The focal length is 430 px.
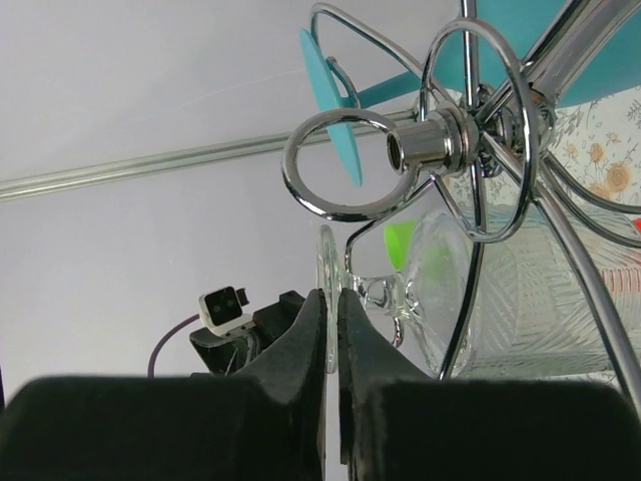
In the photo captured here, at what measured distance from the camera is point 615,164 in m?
0.446

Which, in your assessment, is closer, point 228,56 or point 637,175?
point 637,175

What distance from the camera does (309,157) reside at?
3.231 ft

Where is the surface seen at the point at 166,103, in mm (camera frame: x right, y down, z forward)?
(-269, -240, 770)

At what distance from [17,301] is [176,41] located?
2.013 feet

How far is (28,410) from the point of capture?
0.110 ft

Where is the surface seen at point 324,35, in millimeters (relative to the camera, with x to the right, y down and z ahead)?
(6, -327, 692)

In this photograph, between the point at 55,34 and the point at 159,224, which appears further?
the point at 159,224

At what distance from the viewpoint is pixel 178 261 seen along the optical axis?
35.90 inches

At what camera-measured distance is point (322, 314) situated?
11.5cm

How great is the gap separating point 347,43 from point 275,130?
0.277 m

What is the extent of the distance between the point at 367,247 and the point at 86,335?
1.952ft

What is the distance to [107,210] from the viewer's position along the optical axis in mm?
925

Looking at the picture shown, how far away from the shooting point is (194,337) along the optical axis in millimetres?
475

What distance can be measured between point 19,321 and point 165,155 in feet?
1.425

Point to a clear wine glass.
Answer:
[529, 291]

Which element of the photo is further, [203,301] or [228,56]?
[228,56]

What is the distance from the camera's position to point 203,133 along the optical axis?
2.924 ft
